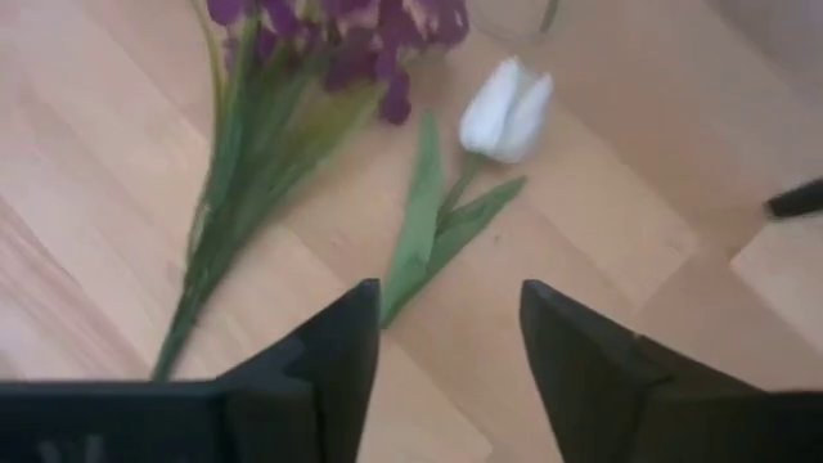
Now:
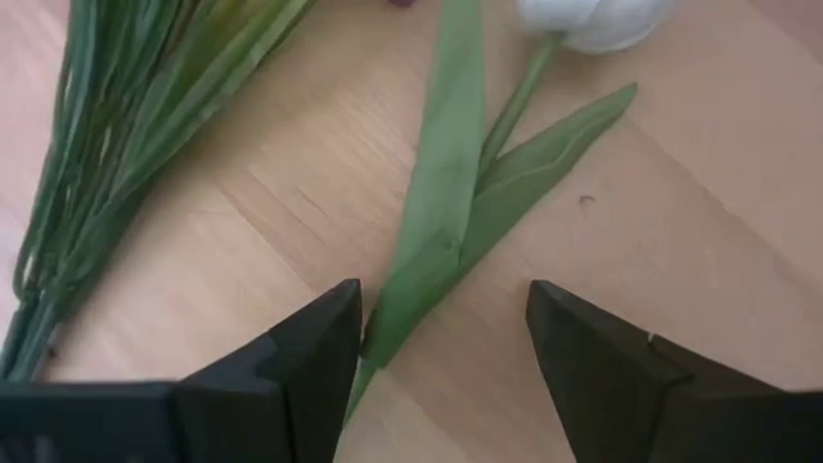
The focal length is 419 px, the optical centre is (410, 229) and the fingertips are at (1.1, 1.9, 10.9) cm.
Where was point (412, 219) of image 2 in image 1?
[402, 248]
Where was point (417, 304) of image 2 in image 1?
[401, 296]
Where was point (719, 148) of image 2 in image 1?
[570, 212]
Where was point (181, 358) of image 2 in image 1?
[271, 327]
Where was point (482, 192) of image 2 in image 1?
[440, 234]
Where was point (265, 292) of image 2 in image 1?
[317, 288]
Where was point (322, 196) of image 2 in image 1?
[350, 234]
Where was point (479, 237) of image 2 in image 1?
[437, 259]
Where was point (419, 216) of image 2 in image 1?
[405, 246]
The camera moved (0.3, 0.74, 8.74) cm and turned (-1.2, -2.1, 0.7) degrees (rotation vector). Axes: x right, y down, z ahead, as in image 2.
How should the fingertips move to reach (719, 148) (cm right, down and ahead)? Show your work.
Match in image 1: (570, 212)
Lens distortion: small
Without the rotation = (570, 212) rotated by (1.2, 2.1, -0.7) degrees = (588, 201)
Shift in x = 588 - 719 = -131 px
Pixels from centre = 588 - 410 = 178 px
Depth = (focal length * move right - pixels from centre * move ahead) / shift = (419 * 0.3 - 178 * 8.74) / (-131) = (125.7 - 1555.72) / (-131) = -1430.02 / (-131) = 10.9 cm
Right of the camera ≈ 8.2 cm
Down from the camera ≈ -2.1 cm
From the fingertips = (right, down, depth) - fingertips = (8.2, -2.1, 10.9) - (1.1, 1.9, 10.9) = (7.1, -4.0, 0.0) cm
Would closing now pinch that exact spot? no
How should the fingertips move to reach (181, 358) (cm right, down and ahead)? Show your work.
Match in image 1: (271, 327)
Lens distortion: small
Without the rotation = (271, 327) rotated by (1.2, 2.1, -0.7) degrees = (290, 318)
Shift in x = 290 - 181 = 109 px
Pixels from centre = 290 - 410 = -120 px
Depth = (focal length * move right - pixels from centre * move ahead) / shift = (419 * 0.3 - (-120) * 8.74) / 109 = (125.7 - (-1048.8)) / 109 = 1174.5 / 109 = 10.8 cm
Right of the camera = (x - centre x) * depth / focal length = (181 - 410) * 10.8 / 419 = -5.9 cm
Down from the camera = (y - centre y) * depth / focal length = (358 - 229) * 10.8 / 419 = 3.3 cm
From the fingertips = (right, down, depth) - fingertips = (-5.9, 3.3, 10.8) - (1.1, 1.9, 10.9) = (-7.0, 1.4, -0.1) cm
Would closing now pinch that exact spot? no
